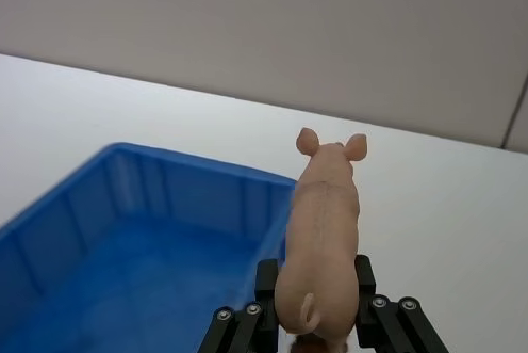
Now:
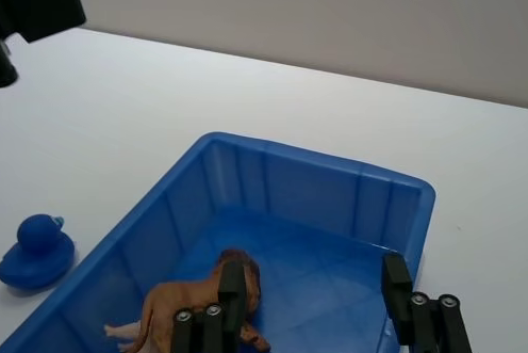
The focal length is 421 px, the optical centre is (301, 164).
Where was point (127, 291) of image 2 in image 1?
[24, 281]
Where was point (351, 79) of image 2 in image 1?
[261, 104]
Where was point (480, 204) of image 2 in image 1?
[360, 207]
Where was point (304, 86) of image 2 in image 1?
[218, 110]
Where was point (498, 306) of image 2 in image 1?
hidden
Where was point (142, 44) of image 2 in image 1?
[65, 70]
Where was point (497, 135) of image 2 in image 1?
[382, 151]
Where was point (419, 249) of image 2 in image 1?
[282, 232]
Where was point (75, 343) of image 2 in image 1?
out of view
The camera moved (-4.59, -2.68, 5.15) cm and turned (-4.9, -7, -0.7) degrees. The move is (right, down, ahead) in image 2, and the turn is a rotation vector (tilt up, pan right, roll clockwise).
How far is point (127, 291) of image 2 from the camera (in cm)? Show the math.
Match in image 1: (24, 281)
Lens distortion: small
Without the rotation = (24, 281) rotated by (4.9, 7, 0.7) degrees = (96, 234)
Disparity in y = 234 - 291 = -57 px
Pixels from centre = 234 - 164 = 70 px
Depth = (focal length · move down - pixels from centre · move ahead) / disparity = (421 · (-2.68) - 70 · 5.15) / (-57) = (-1128.28 - 360.5) / (-57) = -1488.78 / (-57) = 26.1 cm
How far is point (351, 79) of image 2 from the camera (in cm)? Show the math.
Match in image 1: (261, 104)
Lens distortion: small
Without the rotation = (261, 104) rotated by (4.9, 7, 0.7) degrees = (313, 67)
Disparity in x = 313 - 351 = -38 px
Pixels from centre = 313 - 301 = 12 px
Depth = (focal length · move right - pixels from centre · move ahead) / disparity = (421 · (-4.59) - 12 · 5.15) / (-38) = (-1932.39 - 61.8) / (-38) = -1994.19 / (-38) = 52.5 cm
